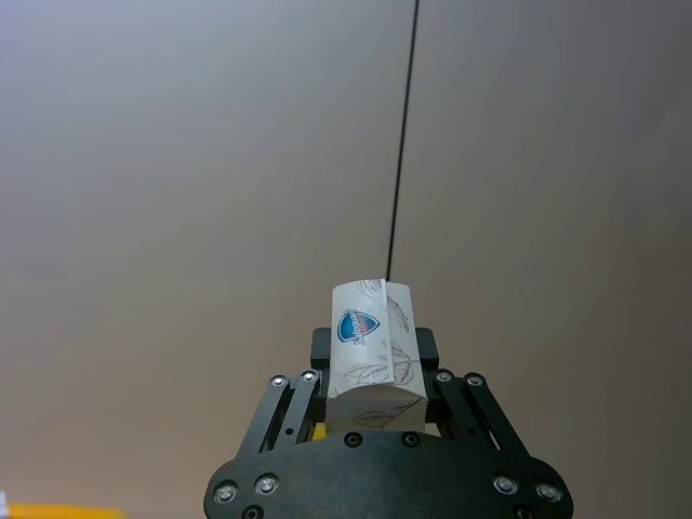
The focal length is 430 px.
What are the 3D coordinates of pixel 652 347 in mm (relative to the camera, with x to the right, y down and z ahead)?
(337, 98, 466)

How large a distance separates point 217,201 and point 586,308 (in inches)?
15.92

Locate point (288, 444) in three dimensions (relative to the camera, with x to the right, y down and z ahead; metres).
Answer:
(-0.018, 0.055, 0.126)

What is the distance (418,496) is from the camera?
0.105 m

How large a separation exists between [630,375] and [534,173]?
9.86 inches

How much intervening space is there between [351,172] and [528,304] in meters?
0.233

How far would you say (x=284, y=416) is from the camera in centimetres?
14.1

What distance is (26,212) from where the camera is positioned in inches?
15.91

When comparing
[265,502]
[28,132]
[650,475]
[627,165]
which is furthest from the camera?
[650,475]

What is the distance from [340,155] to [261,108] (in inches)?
3.53

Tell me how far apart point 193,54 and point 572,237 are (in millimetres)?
429

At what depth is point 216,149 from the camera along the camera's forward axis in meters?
0.417

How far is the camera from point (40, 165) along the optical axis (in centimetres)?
40.3

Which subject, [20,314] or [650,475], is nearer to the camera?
[20,314]

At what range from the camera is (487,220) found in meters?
0.443

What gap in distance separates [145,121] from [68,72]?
0.083 meters

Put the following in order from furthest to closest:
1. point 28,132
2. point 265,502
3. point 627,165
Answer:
point 627,165
point 28,132
point 265,502

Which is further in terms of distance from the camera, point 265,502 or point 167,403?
point 167,403

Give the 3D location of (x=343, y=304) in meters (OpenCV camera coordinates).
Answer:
(-0.002, 0.018, 0.166)

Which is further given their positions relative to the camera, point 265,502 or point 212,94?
point 212,94

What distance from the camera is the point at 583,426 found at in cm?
46.8

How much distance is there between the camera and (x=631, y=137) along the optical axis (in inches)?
17.54

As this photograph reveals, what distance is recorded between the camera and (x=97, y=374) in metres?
0.421
